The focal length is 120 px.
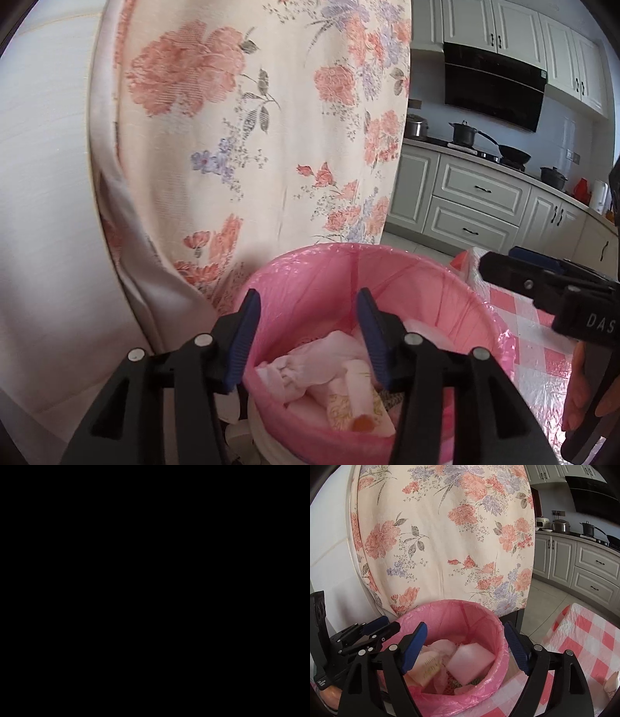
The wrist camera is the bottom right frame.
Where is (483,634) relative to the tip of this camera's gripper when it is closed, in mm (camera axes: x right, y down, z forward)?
(39, 57, 131)

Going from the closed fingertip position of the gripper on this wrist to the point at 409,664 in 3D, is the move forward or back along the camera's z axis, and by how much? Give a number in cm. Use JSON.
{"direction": "back", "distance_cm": 6.1}

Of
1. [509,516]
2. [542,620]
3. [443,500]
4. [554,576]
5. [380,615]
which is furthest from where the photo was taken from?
[554,576]

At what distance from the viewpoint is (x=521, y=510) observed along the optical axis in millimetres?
374

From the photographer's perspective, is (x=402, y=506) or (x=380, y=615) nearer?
(x=402, y=506)

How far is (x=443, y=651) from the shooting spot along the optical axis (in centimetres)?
25.0

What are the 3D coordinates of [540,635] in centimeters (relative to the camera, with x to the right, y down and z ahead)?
(66.6, 38.2, 86.8)

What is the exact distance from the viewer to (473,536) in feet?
1.091

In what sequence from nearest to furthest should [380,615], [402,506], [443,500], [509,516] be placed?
1. [402,506]
2. [443,500]
3. [380,615]
4. [509,516]

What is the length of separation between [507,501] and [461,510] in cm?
21.0

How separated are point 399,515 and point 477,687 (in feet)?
1.206

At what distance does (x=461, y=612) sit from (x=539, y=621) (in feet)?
3.494

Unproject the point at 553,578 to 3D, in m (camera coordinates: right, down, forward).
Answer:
(1.261, -0.212, 1.371)

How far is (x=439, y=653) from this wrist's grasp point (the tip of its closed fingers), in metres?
0.165

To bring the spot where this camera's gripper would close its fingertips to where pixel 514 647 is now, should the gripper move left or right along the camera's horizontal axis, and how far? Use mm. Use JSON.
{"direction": "right", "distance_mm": 39}

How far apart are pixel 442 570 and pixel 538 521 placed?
1.892 meters

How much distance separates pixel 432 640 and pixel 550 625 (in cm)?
112.4

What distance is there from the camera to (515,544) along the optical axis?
43.1cm

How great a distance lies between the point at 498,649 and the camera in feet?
0.507

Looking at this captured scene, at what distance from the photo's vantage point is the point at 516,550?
0.444m

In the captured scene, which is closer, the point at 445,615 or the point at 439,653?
the point at 439,653

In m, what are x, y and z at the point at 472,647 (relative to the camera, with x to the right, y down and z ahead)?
(0.013, 0.107, 0.218)

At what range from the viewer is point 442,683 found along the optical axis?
198 millimetres

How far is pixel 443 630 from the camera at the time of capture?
32.2cm

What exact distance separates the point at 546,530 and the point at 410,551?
176.3 centimetres

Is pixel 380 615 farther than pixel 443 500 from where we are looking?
Yes

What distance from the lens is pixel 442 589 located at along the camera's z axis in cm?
36.5
